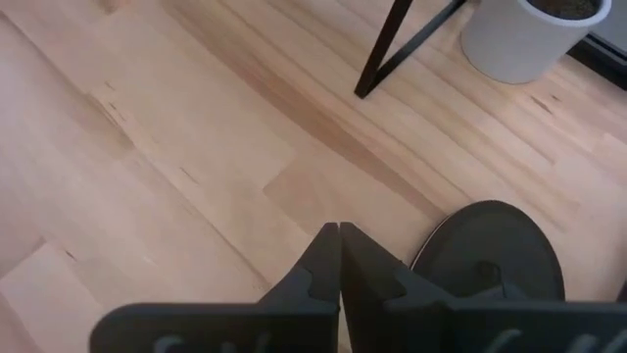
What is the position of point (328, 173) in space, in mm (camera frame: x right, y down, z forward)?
(15, -4, 271)

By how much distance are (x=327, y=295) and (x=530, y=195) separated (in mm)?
290

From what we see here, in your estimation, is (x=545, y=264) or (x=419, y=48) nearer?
(x=545, y=264)

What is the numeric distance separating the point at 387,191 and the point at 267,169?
0.338ft

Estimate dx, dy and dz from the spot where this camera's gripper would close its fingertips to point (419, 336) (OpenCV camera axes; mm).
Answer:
(5, 5, -63)

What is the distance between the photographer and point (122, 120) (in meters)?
0.274

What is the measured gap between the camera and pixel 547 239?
23.9cm

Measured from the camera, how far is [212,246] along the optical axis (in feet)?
0.793

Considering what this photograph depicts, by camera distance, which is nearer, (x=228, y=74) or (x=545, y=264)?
(x=545, y=264)

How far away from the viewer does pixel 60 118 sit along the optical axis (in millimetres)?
269

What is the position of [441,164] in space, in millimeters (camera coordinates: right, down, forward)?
(116, -12, 283)

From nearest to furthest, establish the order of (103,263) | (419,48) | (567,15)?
1. (103,263)
2. (567,15)
3. (419,48)

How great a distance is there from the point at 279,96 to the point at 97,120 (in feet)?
0.522

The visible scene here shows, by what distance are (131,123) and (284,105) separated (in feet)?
0.439

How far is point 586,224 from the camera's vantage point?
0.273m

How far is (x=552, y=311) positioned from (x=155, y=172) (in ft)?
0.896

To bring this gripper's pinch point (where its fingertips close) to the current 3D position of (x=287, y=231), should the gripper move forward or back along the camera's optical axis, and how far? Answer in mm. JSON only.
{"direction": "forward", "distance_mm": 141}

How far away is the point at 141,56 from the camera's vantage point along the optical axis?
29.8 centimetres

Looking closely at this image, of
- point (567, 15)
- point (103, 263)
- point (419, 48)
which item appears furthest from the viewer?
point (419, 48)

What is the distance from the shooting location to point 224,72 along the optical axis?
0.983ft

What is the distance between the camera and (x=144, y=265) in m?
0.233

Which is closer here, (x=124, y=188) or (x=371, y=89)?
(x=124, y=188)

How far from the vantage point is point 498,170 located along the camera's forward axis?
28.6cm

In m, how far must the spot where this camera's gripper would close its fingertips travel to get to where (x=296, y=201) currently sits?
0.152

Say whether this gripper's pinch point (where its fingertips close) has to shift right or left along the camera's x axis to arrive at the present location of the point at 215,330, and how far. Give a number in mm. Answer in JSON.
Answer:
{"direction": "left", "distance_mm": 21}

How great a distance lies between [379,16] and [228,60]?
170mm

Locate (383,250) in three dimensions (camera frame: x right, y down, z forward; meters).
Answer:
(0.019, 0.019, 0.081)
